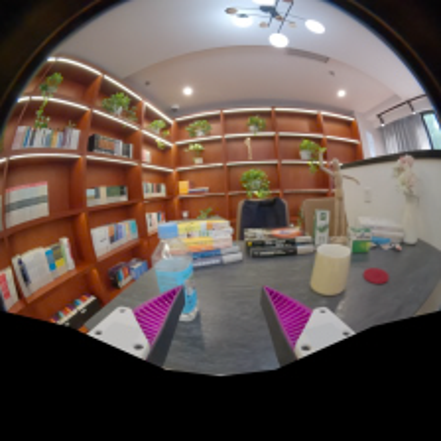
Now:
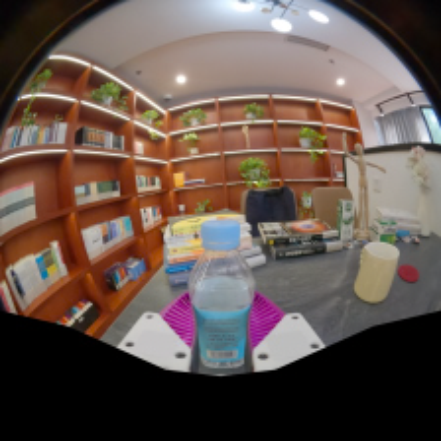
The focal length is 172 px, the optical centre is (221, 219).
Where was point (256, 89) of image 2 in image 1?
[260, 102]
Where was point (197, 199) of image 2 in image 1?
[200, 207]
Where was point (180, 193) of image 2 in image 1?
[184, 201]
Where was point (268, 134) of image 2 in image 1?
[270, 146]
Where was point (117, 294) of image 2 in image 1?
[118, 291]
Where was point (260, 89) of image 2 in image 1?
[263, 102]
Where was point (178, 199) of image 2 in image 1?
[181, 206]
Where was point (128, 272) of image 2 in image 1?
[131, 272]
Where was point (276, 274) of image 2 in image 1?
[248, 268]
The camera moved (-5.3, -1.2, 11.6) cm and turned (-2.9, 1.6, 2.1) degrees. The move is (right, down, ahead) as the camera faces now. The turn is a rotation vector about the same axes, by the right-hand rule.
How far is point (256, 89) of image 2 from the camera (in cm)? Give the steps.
In image 1: (260, 102)
Lens distortion: too large to triangulate
Depth by eye ≈ 202.7 cm
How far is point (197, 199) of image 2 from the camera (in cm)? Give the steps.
In image 1: (200, 207)
Lens distortion: small
Without the rotation = (200, 207) rotated by (2.9, -1.6, -2.1) degrees = (194, 199)
Parallax in x = 194 - 197 = -3 px, too small to triangulate
Depth by eye ≈ 266.2 cm
